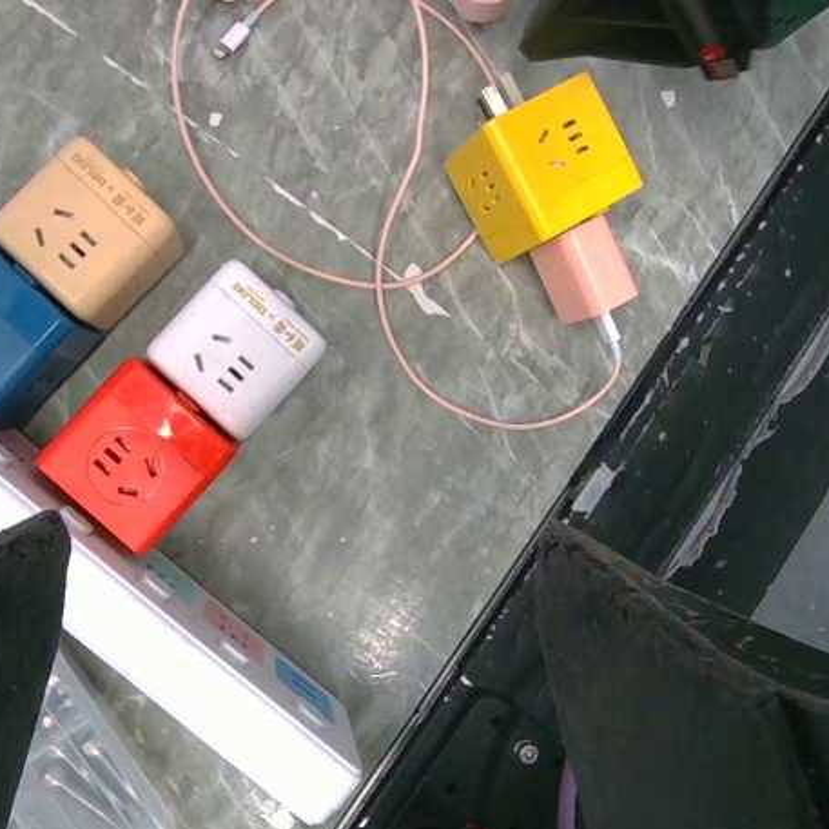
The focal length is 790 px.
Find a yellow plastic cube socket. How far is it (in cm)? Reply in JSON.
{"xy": [541, 171], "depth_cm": 34.6}
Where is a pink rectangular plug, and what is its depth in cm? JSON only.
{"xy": [577, 262], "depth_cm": 36.3}
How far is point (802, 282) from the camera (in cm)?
42.9
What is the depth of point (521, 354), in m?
0.409
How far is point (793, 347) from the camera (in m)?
0.427
